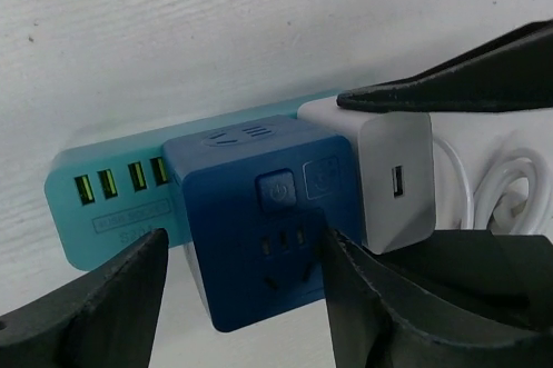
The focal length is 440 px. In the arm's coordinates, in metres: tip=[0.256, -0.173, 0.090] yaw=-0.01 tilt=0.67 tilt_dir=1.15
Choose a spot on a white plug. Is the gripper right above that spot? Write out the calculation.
White plug: at (391, 142)
Where the gripper would land: (244, 231)
Offset right in the picture ≈ 0.053 m
Offset up in the picture ≈ 0.029 m
Picture right, in the arm's axes = (cos(yaw), sin(yaw)) = (cos(-0.01), sin(-0.01)) = (1.000, -0.010)
Picture up, in the arm's axes = (-sin(yaw), cos(yaw)) = (0.010, 1.000)
Move = offset right * picture right + offset up * picture up = 0.053 * (1.000, -0.010) + 0.029 * (0.010, 1.000) = (0.053, 0.028) m
New position = tip + move = (0.256, -0.173) + (0.053, 0.028) = (0.309, -0.145) m
Length of the move = sqrt(0.053^2 + 0.028^2) = 0.060 m
Lined up (within 0.02 m)? 0.060 >= 0.02, so no
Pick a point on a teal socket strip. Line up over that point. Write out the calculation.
Teal socket strip: at (107, 189)
Where the gripper would land: (244, 231)
Offset right in the picture ≈ -0.046 m
Offset up in the picture ≈ 0.005 m
Picture right, in the arm's axes = (cos(yaw), sin(yaw)) = (cos(-0.01), sin(-0.01)) = (1.000, -0.010)
Picture up, in the arm's axes = (-sin(yaw), cos(yaw)) = (0.010, 1.000)
Move = offset right * picture right + offset up * picture up = -0.046 * (1.000, -0.010) + 0.005 * (0.010, 1.000) = (-0.046, 0.005) m
New position = tip + move = (0.256, -0.173) + (-0.046, 0.005) = (0.210, -0.168) m
Length of the move = sqrt((-0.046)^2 + 0.005^2) = 0.046 m
Lined up before moving (within 0.02 m)? 0.046 >= 0.02, so no
